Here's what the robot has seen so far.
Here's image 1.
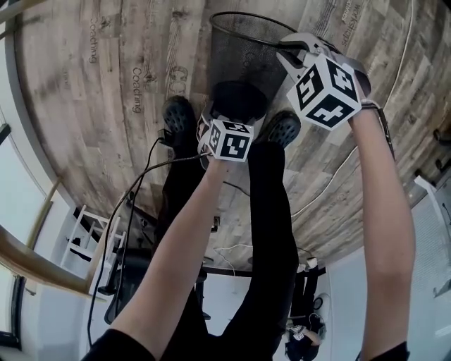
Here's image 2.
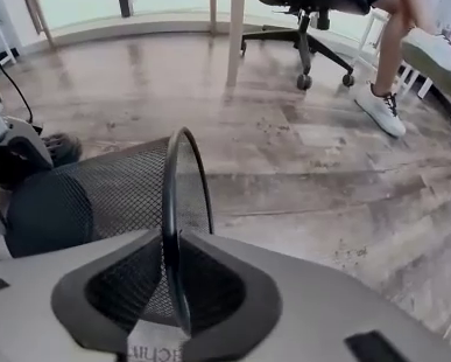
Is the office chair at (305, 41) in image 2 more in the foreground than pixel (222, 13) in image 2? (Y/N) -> Y
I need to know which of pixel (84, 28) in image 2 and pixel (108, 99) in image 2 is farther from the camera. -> pixel (84, 28) in image 2
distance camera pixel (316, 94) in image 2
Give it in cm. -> 74.0 centimetres
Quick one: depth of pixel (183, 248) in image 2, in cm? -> 10.3 centimetres
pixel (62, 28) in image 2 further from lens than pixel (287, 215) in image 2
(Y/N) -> Y
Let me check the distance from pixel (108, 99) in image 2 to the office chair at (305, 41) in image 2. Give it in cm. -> 97.4 centimetres
